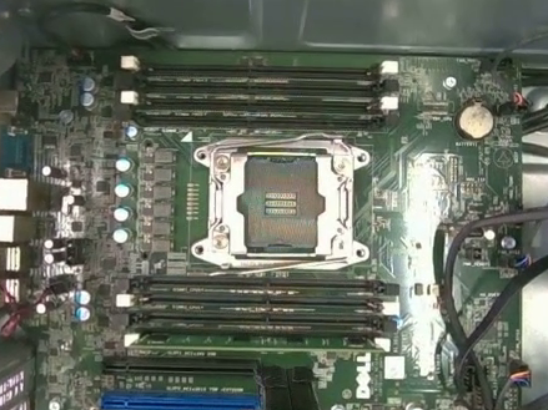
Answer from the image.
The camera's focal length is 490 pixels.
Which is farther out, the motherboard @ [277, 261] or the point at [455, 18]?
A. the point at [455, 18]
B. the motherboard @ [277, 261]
B
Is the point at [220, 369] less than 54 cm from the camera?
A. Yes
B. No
A
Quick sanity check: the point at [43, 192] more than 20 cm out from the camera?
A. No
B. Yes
B
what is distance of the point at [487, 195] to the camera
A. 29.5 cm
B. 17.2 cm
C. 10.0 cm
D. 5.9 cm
A
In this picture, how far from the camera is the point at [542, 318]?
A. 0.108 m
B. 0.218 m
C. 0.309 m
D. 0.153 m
C
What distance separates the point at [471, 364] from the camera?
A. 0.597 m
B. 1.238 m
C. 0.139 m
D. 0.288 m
D
